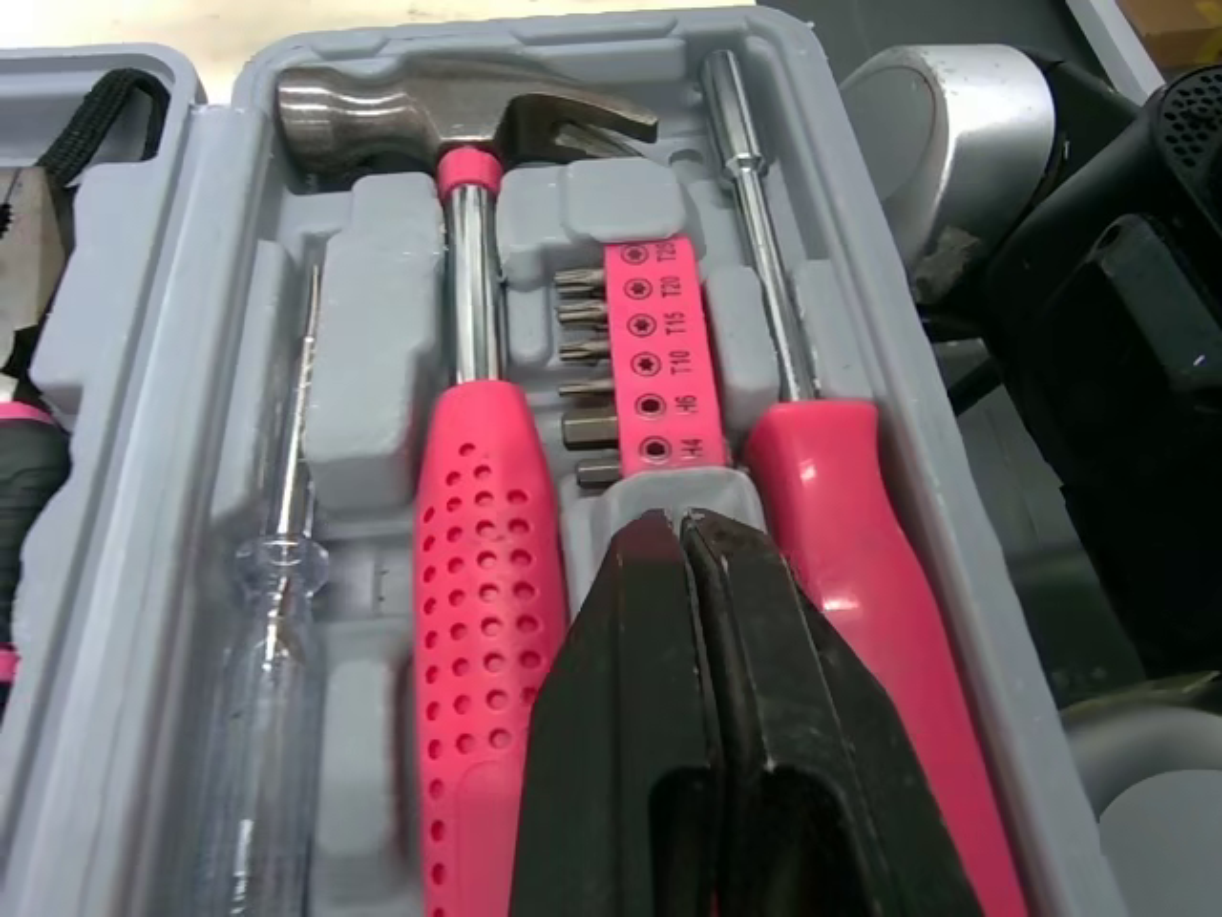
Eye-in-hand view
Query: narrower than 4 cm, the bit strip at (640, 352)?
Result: Yes
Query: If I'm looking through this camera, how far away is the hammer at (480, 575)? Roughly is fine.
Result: ~10 cm
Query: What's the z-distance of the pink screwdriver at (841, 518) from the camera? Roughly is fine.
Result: ~10 cm
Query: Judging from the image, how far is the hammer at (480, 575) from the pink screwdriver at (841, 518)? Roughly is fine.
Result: ~5 cm
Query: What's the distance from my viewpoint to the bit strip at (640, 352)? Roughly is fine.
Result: ~12 cm
